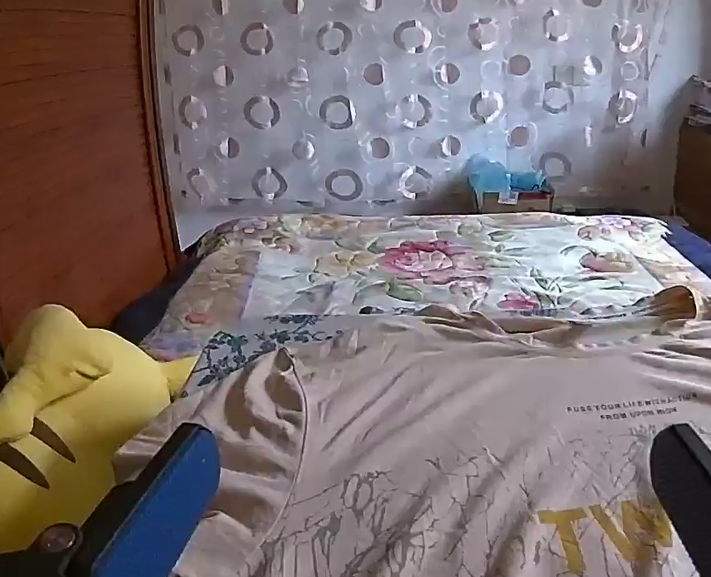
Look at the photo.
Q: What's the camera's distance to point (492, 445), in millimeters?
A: approx. 296 mm
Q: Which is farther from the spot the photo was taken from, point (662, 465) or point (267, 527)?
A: point (267, 527)
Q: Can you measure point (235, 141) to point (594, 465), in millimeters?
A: approx. 2148 mm
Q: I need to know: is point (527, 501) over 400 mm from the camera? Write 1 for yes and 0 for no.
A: 0
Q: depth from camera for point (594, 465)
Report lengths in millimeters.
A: approx. 269 mm
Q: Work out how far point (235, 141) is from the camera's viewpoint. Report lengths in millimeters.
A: approx. 2167 mm
